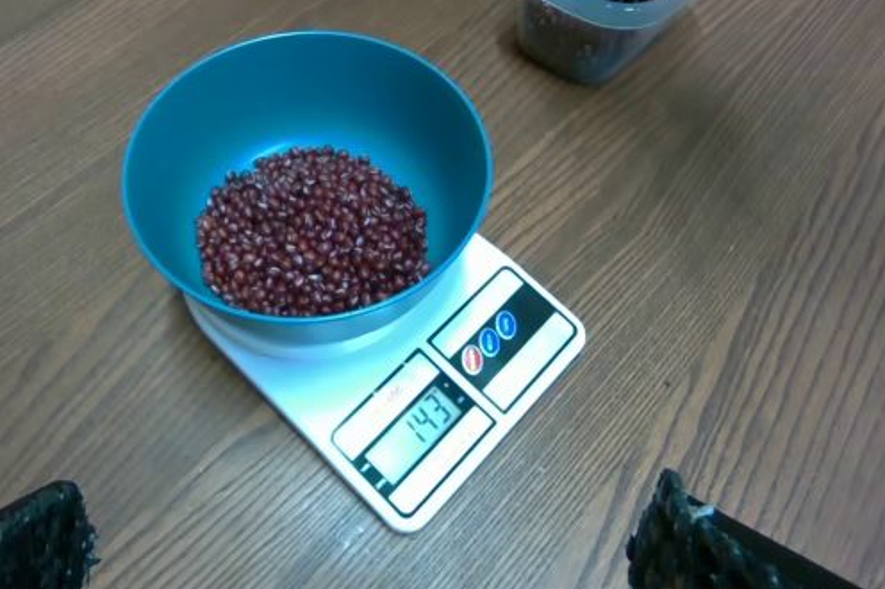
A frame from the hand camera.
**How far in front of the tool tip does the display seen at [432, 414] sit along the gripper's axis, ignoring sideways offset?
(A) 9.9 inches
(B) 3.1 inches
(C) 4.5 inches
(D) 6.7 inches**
(D)

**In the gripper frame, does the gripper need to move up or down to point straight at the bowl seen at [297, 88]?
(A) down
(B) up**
(B)

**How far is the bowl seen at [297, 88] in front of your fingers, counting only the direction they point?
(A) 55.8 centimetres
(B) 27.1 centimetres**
(B)

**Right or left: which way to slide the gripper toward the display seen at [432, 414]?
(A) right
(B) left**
(A)

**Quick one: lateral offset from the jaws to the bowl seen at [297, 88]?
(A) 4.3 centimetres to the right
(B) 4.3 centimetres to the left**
(B)

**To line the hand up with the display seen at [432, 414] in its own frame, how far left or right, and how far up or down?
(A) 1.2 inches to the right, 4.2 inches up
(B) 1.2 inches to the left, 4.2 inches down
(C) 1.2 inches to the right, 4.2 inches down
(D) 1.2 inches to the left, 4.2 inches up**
(C)

